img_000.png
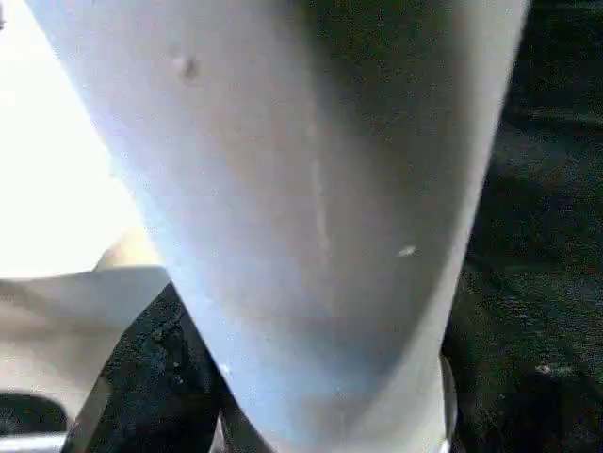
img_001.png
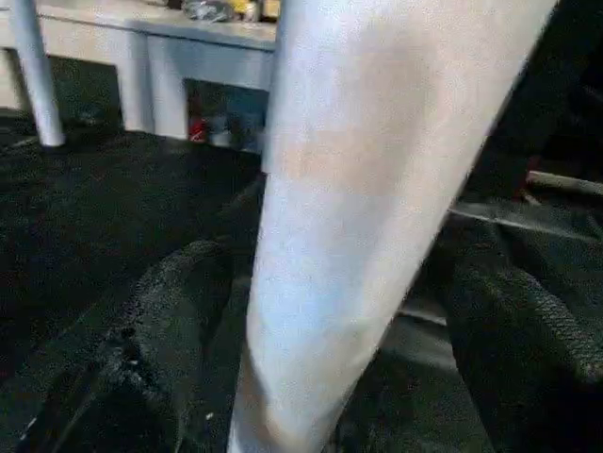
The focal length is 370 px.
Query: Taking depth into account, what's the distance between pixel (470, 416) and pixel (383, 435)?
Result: 6.2 centimetres
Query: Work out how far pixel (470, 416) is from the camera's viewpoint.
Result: 24.6 centimetres
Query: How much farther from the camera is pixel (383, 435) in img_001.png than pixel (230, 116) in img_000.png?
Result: 19.3 centimetres
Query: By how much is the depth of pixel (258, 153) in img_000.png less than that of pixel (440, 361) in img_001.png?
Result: 24.2 centimetres
